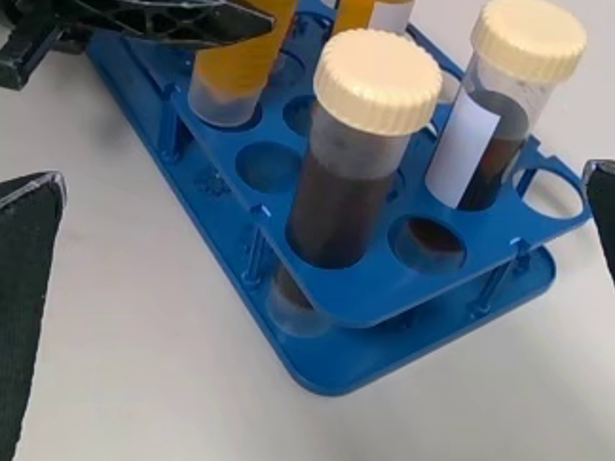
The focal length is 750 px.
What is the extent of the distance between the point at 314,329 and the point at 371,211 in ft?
0.19

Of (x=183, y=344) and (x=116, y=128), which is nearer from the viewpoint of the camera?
(x=183, y=344)

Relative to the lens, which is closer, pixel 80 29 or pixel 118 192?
pixel 80 29

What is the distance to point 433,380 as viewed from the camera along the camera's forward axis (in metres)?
0.28

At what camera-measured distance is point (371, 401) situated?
0.27 m

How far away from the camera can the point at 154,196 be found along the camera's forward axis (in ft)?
1.01

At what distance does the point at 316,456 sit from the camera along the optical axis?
0.826ft

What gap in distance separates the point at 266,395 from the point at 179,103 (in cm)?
11.2

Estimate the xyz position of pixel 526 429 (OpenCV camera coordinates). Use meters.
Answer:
(0.075, 0.068, 0.274)

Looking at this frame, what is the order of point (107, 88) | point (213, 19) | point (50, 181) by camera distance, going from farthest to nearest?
point (107, 88)
point (213, 19)
point (50, 181)

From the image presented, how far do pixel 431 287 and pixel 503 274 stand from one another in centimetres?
4.2

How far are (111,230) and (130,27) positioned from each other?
3.40 inches

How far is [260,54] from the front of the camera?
0.858 feet

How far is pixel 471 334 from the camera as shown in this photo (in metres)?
0.30

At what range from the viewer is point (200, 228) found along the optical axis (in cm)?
29.9

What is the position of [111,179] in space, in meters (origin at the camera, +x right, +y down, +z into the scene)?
(-0.082, -0.021, 0.309)

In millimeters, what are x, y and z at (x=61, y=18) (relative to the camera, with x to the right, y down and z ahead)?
(-84, -73, 247)

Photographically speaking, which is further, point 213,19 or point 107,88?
point 107,88

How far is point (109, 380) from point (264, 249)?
0.07 m

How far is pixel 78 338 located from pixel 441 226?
0.13 m

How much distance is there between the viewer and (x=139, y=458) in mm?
239

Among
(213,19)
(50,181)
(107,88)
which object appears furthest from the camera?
(107,88)

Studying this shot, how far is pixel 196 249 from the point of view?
29.6 centimetres
